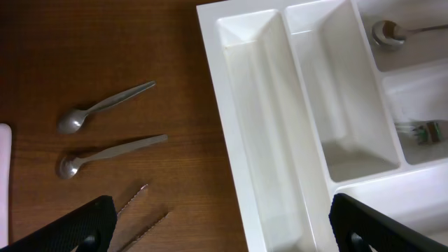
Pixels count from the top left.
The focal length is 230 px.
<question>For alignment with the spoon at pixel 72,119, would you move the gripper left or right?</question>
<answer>left</answer>
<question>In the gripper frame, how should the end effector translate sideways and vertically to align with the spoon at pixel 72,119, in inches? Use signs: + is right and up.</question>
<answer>-7.1, -1.5</answer>
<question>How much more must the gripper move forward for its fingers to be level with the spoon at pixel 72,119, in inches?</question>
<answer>6.8</answer>
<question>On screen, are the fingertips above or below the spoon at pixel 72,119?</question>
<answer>below</answer>
